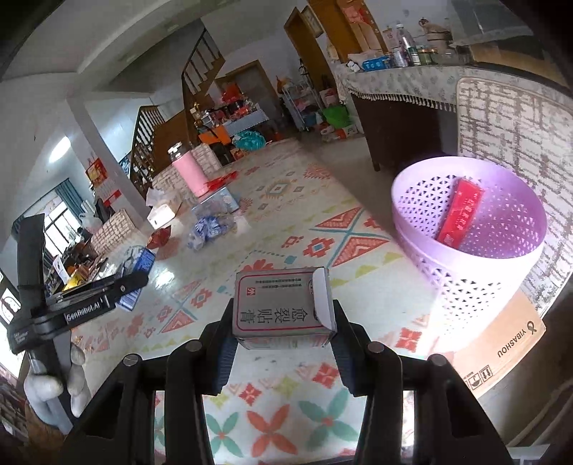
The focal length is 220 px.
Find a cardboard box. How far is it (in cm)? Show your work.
Position in the image: (283, 309)
Opposite edges: (233, 311), (333, 306)
Apparent span = sqrt((333 - 233)^2 + (311 - 306)^2) = 100 px
True span ≈ 4.6 cm
Distance from the camera = focal length * true span / apparent span = 220 * 4.6 / 100 = 10.1 cm
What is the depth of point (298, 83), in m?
3.17
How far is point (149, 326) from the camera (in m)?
0.28
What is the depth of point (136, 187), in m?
2.92
